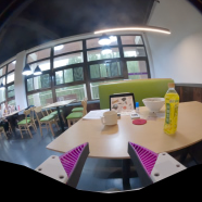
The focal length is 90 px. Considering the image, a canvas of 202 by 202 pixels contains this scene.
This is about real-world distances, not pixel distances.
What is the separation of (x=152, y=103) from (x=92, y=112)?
1.851 feet

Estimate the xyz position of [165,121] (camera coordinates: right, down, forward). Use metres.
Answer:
(0.286, 0.086, 0.345)

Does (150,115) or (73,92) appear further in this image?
(73,92)

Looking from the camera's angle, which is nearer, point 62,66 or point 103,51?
point 103,51

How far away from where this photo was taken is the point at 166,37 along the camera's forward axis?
4.370ft

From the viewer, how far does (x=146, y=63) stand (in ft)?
9.598

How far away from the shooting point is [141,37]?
271.7 centimetres

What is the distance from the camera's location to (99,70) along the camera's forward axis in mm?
3084

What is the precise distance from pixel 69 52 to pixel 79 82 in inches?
46.99

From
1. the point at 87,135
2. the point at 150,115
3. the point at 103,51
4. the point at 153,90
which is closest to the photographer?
the point at 87,135

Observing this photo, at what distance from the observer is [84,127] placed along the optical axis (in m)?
0.561

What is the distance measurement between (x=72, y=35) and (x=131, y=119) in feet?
11.168

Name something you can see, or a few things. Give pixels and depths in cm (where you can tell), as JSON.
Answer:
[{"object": "wooden worktop", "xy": [107, 144], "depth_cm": 35.3}, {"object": "green bench", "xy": [134, 89], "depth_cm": 142.1}, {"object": "bottle", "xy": [172, 111], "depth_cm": 30.7}, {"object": "small flat pink disc", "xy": [139, 121], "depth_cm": 53.5}, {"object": "white bowl", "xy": [153, 104], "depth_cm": 59.2}, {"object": "long ceiling lamp", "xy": [128, 29]}]

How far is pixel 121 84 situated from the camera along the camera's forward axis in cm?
145.5

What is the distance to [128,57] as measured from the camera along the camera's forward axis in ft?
9.618

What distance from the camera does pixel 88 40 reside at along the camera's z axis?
289.7 centimetres

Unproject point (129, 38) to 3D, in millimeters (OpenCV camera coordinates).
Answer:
(988, -2326, 2808)

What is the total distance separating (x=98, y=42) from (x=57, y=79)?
75.79 inches
